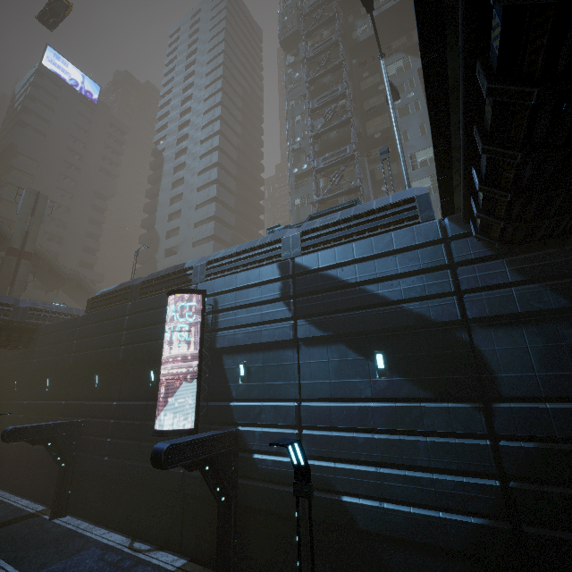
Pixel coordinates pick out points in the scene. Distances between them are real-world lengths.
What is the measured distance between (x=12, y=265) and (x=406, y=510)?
4247 centimetres

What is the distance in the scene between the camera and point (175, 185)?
46.9 meters

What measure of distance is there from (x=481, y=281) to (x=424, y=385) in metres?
3.69

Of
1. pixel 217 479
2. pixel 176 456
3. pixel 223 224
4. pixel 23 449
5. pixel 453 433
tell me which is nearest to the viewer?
pixel 453 433

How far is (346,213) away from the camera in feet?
41.8

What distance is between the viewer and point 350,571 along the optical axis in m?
8.77

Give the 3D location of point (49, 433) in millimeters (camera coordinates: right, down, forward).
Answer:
(-13219, 8221, 15992)

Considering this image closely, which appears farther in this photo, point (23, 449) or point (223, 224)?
point (223, 224)

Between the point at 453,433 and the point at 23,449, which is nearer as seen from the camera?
the point at 453,433

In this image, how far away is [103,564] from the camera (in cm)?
1149

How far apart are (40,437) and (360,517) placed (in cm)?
1714

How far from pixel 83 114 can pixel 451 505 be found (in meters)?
78.7

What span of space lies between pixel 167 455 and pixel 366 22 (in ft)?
142

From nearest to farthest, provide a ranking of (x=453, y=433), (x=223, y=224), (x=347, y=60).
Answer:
(x=453, y=433) → (x=347, y=60) → (x=223, y=224)

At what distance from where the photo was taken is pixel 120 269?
7731 centimetres

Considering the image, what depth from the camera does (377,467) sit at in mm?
9016

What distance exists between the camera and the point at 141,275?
144ft

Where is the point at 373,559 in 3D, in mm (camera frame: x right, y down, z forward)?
(2611, 8209, 8570)

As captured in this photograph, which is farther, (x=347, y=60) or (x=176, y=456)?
(x=347, y=60)

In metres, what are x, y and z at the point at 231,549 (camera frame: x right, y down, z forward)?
(-1.96, 9.55, 10.38)

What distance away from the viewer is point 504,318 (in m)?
8.48

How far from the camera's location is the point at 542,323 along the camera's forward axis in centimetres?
801

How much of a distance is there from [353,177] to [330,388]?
74.5 feet
